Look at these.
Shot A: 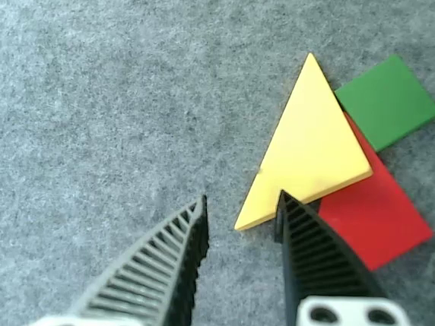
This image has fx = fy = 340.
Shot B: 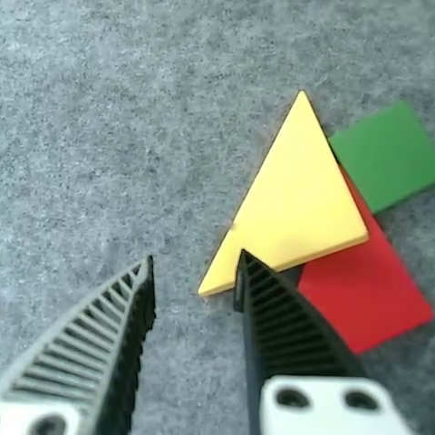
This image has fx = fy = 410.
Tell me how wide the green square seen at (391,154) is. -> 34 mm
